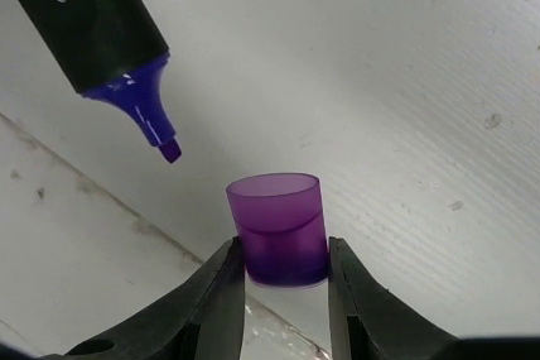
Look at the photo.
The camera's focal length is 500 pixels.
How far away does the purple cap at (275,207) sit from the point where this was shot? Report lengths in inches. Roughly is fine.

Around 5 inches

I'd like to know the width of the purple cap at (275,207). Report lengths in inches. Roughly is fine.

Around 1 inch

